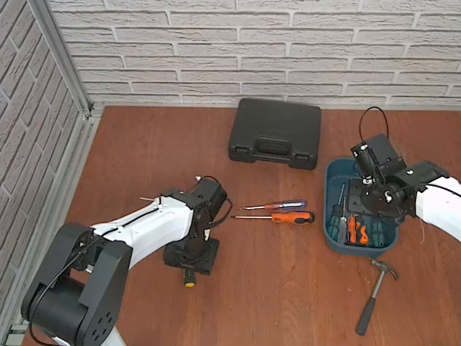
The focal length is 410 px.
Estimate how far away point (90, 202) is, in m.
1.027
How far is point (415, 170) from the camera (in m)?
0.633
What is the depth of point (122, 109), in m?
1.260
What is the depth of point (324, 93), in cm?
124.2
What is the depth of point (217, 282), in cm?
90.0
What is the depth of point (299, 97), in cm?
125.0
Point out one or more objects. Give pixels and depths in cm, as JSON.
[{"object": "claw hammer black handle", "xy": [363, 324], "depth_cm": 84.4}, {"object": "black plastic tool case", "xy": [254, 120], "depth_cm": 116.4}]
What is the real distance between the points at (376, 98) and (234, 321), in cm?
75.9
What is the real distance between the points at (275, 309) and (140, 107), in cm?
72.1
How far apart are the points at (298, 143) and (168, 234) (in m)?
0.534
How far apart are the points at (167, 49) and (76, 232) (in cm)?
72.6
